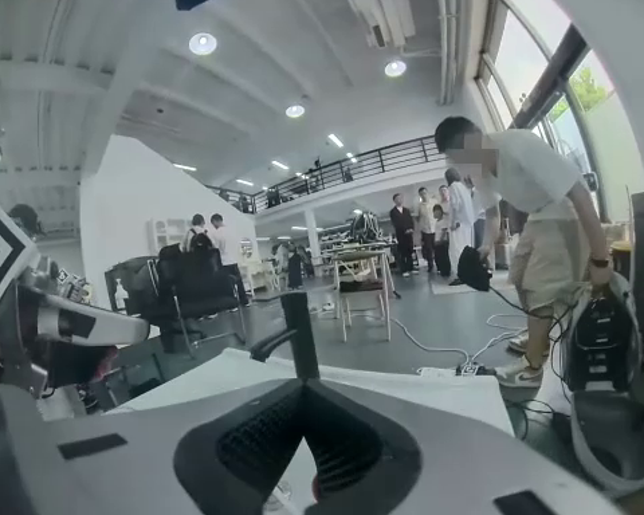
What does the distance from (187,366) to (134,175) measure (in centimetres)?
394.4

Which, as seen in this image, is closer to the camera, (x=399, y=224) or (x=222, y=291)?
(x=222, y=291)

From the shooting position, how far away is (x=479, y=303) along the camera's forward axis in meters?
1.750

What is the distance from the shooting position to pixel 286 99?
17.799ft

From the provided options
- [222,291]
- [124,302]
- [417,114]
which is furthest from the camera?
[417,114]

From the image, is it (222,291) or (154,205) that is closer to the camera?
(222,291)

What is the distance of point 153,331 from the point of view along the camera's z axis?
2.592 feet

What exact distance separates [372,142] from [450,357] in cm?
598.5

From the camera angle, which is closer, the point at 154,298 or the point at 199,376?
the point at 199,376

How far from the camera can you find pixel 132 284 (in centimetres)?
176.4

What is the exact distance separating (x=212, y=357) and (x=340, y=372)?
5.252 feet

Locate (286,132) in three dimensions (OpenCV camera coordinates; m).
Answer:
(-1.117, -4.154, 6.156)

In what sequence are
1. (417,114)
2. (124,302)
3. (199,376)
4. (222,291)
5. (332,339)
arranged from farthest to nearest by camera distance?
(417,114)
(222,291)
(332,339)
(124,302)
(199,376)

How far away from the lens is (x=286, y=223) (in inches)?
265.41

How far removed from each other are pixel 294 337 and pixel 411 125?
21.174 feet

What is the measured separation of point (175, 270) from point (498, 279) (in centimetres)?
416.3

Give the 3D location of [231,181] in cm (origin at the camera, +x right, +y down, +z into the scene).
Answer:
(-334.7, -290.6, 705.0)

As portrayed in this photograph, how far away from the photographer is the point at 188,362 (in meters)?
1.368

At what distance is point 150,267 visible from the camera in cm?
202.8

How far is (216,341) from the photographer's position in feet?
5.998

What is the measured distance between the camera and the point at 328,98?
5554 millimetres

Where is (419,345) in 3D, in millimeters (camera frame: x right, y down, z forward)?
(672, 585, 1235)

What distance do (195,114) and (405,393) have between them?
7.538 metres
